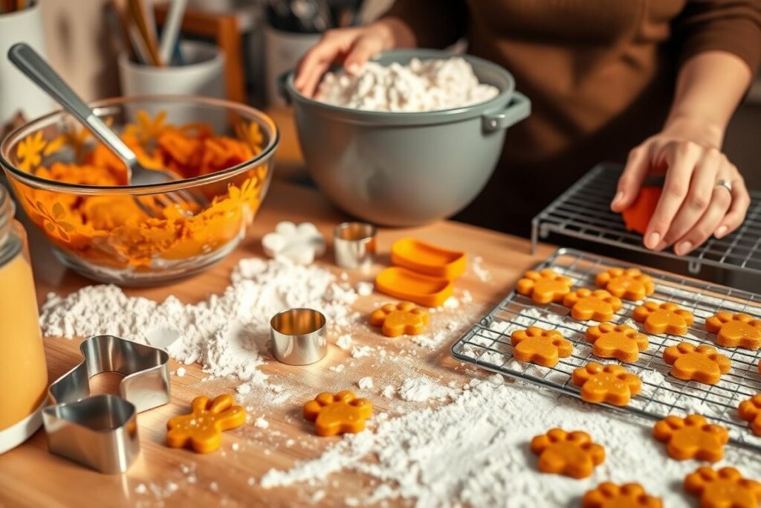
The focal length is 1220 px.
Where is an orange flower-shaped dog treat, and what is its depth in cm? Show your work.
Pixel: (204, 423)
Endpoints: (166, 442), (240, 406)
Size in pixels = sqrt((240 - 166)**2 + (442 - 406)**2) = 82 px
Actual size ~ 5.8 cm
Depth = focal length * actual size / size in pixels = 1220 * 5.8 / 82 = 86.3 cm
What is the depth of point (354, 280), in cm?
107.1
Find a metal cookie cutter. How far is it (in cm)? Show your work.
Pixel: (105, 413)
Endpoints: (68, 458), (143, 344)
Size in pixels = sqrt((143 - 68)**2 + (458 - 344)**2) = 136 px
Actual size ~ 9.6 cm
Depth = focal length * actual size / size in pixels = 1220 * 9.6 / 136 = 86.1 cm
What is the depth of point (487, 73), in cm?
118.3
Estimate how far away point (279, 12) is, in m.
1.47
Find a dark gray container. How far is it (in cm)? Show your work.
Pixel: (408, 148)
Endpoints: (308, 166), (529, 114)
Size in pixels = sqrt((529 - 308)**2 + (166 - 114)**2) = 227 px
Actual size ~ 20.6 cm
Depth = focal length * actual size / size in pixels = 1220 * 20.6 / 227 = 110.7 cm
